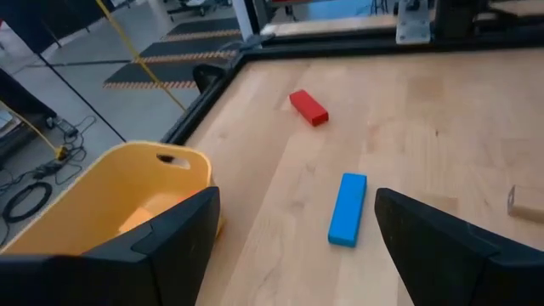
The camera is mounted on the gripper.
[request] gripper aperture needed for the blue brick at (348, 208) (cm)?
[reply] My estimate is 2.5 cm.
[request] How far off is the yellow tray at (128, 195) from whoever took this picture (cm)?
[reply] The depth is 32.1 cm.
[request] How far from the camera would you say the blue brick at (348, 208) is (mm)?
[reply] Roughly 260 mm from the viewpoint.
